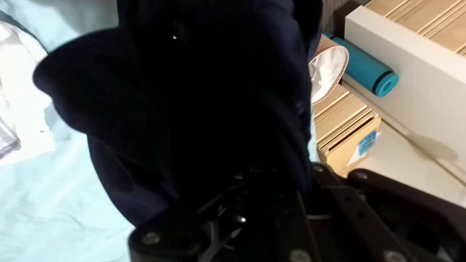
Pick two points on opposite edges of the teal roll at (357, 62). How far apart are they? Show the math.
True size ≈ 17.4 cm
Endpoints: (349, 75), (364, 52)
Apparent size = √((364 − 349)² + (75 − 52)²) = 27 px
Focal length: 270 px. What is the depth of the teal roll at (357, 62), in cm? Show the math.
Depth = focal length × true size ÷ apparent size = 270 × 17.4 ÷ 27 = 174.0 cm
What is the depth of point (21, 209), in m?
0.526
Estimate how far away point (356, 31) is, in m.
1.735
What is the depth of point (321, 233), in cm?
8.8
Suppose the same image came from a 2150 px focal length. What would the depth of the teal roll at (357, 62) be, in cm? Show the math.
Depth = focal length × true size ÷ apparent size = 2150 × 17.4 ÷ 27 = 1385.6 cm
